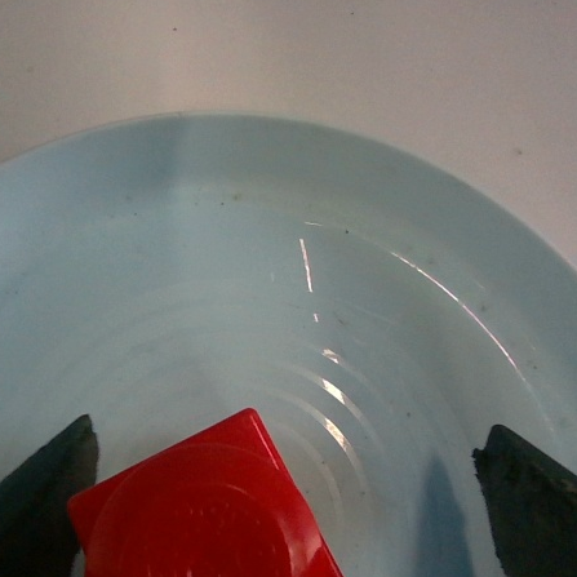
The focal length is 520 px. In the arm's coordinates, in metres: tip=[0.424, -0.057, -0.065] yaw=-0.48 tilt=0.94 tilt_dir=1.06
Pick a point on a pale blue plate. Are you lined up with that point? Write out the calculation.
Pale blue plate: pixel (78, 254)
Spot straight below the gripper: (276, 444)
Gap right in the picture ~ -0.049 m
Gap up in the picture ~ 0.044 m
Picture right, in the arm's axes = (cos(yaw), sin(yaw)) = (cos(-0.48), sin(-0.48)) = (0.887, -0.462)
Picture up, in the arm's axes = (-sin(yaw), cos(yaw)) = (0.462, 0.887)
Move = gap right * picture right + gap up * picture up = -0.049 * (0.887, -0.462) + 0.044 * (0.462, 0.887) = (-0.023, 0.062) m
Goal = tip + move = (0.424, -0.057) + (-0.023, 0.062) = (0.401, 0.005) m
Length of the move = sqrt((-0.023)**2 + 0.062**2) = 0.066 m
Lined up (within 0.02 m)? 0.066 >= 0.02, so no
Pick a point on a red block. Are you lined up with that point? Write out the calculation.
Red block: pixel (207, 519)
Spot straight below the gripper: (276, 444)
Gap right in the picture ~ -0.014 m
Gap up in the picture ~ -0.018 m
Picture right, in the arm's axes = (cos(yaw), sin(yaw)) = (cos(-0.48), sin(-0.48)) = (0.887, -0.462)
Picture up, in the arm's axes = (-sin(yaw), cos(yaw)) = (0.462, 0.887)
Move = gap right * picture right + gap up * picture up = -0.014 * (0.887, -0.462) + (-0.018) * (0.462, 0.887) = (-0.021, -0.009) m
Goal = tip + move = (0.424, -0.057) + (-0.021, -0.009) = (0.403, -0.066) m
Length of the move = sqrt((-0.021)**2 + (-0.009)**2) = 0.023 m
Lined up (within 0.02 m)? 0.023 >= 0.02, so no
